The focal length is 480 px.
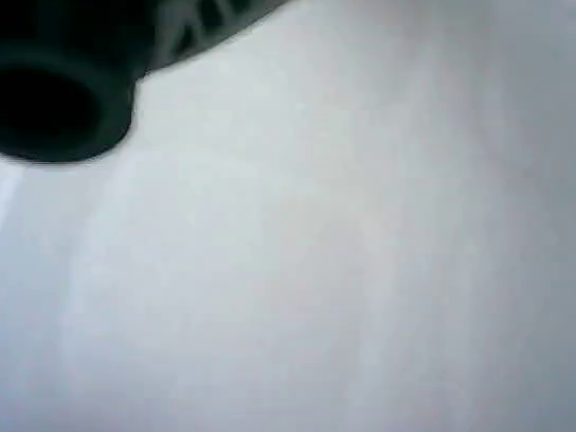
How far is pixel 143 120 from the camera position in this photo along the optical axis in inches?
7.71

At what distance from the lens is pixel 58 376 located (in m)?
0.25

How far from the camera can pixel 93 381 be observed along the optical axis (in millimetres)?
249

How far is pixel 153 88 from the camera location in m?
0.19

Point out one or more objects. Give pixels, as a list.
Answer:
- black hollow sleeve (42,101)
